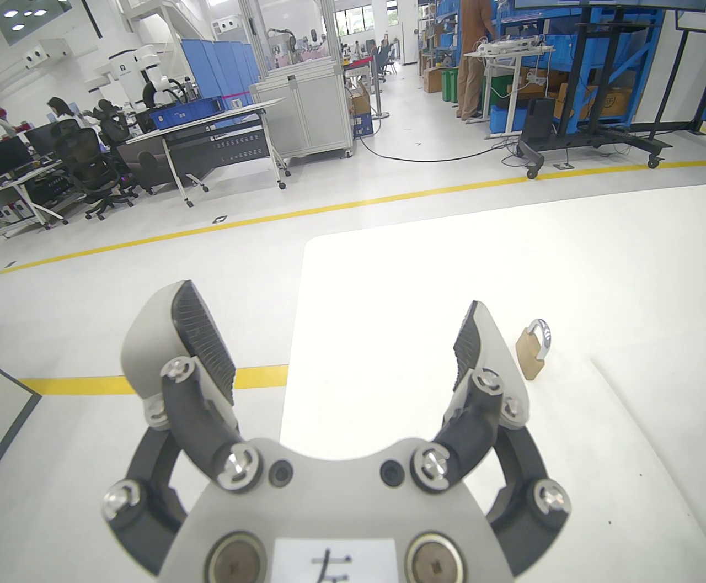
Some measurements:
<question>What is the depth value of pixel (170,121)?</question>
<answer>about 2.33m</answer>
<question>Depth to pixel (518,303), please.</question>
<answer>about 0.34m</answer>
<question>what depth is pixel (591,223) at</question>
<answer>about 0.42m</answer>
